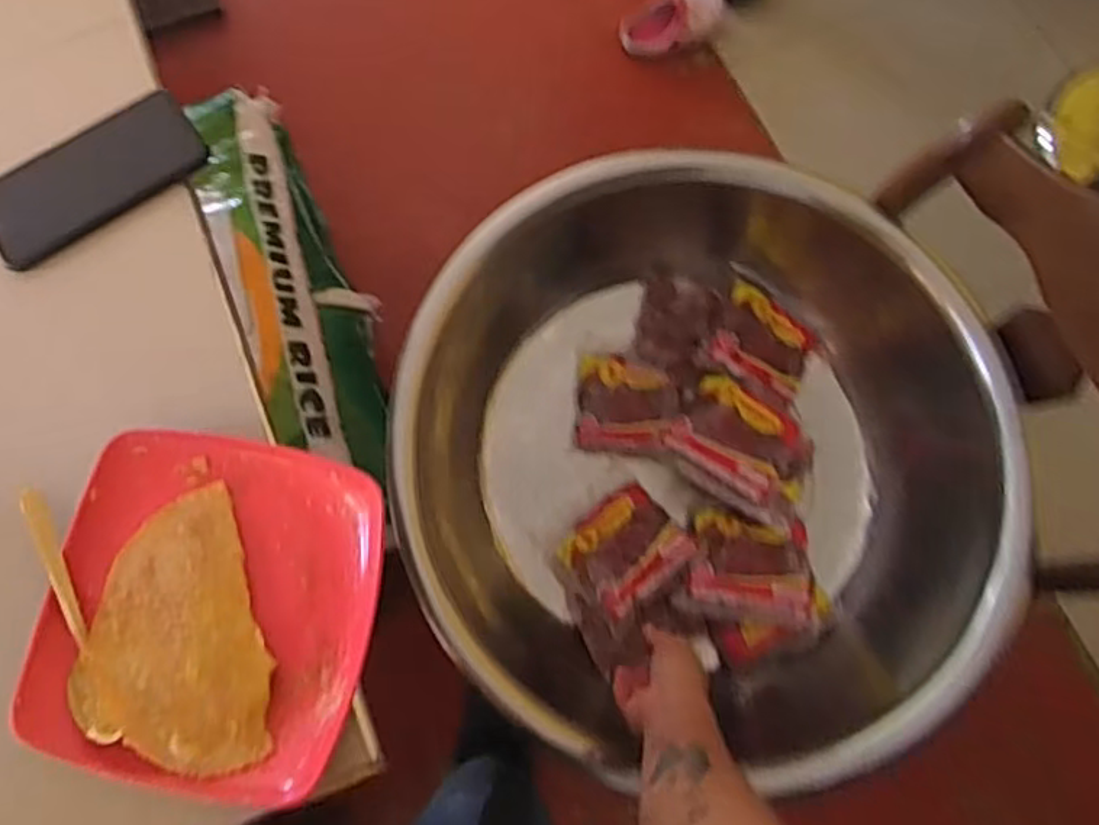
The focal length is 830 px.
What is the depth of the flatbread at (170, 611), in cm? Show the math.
Opposite edges: (210, 480), (208, 780)
True size ≈ 18.7 cm
Apparent size = √((210 − 208)² + (780 − 480)²) = 300 px
Depth = focal length × true size / apparent size = 830 × 18.7 / 300 = 51.7 cm
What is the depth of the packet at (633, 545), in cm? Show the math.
Opposite edges: (573, 619), (674, 520)
True size ≈ 15.5 cm
Apparent size = √((674 − 573)² + (619 − 520)²) = 141 px
Depth = focal length × true size / apparent size = 830 × 15.5 / 141 = 91.2 cm
